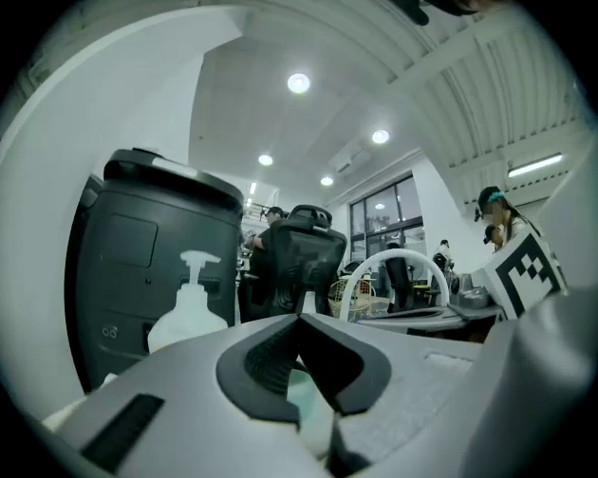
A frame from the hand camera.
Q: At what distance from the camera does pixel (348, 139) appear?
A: Around 374.3 cm.
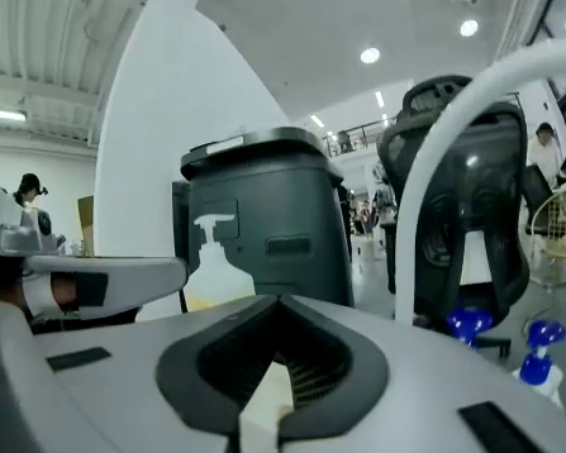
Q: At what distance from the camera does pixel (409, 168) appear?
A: Around 51.9 cm.
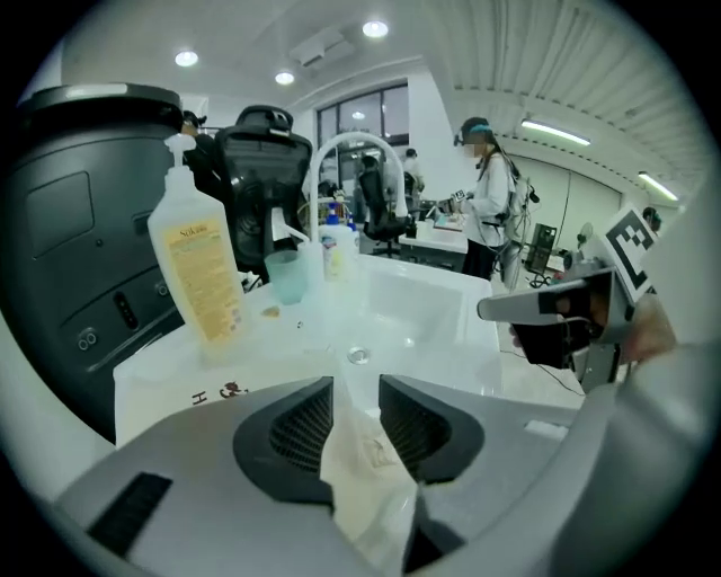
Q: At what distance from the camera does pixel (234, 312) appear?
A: Around 22.5 cm.
